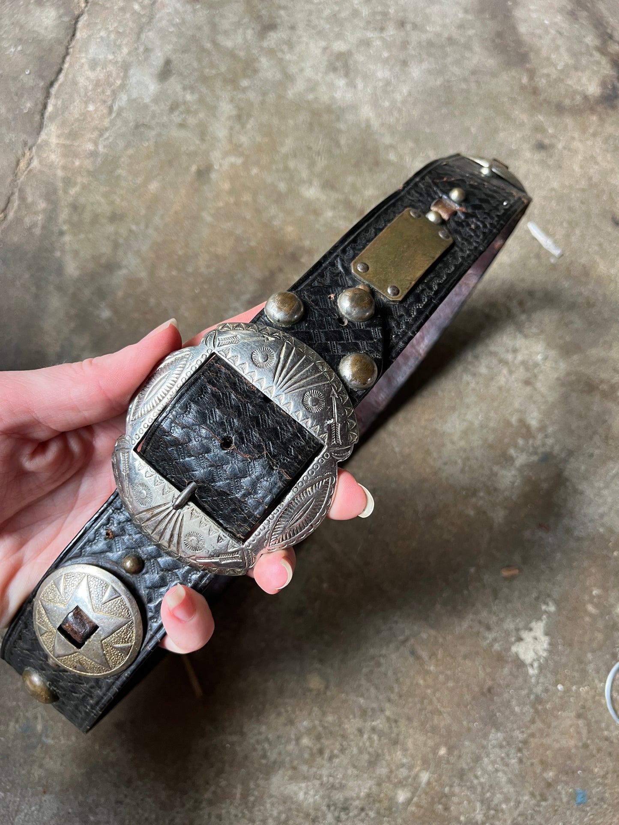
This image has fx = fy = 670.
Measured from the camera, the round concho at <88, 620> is 9.3 inches away.
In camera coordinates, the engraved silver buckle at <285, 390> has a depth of 8.8 inches.
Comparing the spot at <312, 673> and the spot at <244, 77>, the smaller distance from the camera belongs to the spot at <312, 673>.
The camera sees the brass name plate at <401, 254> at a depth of 10.0 inches.
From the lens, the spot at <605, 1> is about 14.7 inches away.
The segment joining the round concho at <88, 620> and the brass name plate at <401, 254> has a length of 6.9 inches.
